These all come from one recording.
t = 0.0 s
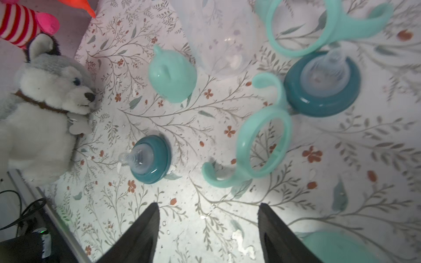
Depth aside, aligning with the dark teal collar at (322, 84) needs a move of 109mm to the right and 60mm up.
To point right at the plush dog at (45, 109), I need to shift 290mm to the left and 0mm up.
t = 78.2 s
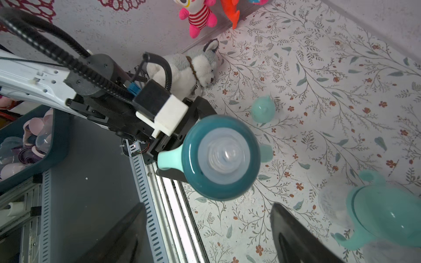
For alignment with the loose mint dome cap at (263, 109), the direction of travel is right.
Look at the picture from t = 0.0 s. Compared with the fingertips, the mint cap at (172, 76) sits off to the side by 50mm to the left.
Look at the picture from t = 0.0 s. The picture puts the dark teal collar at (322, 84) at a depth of 142mm.
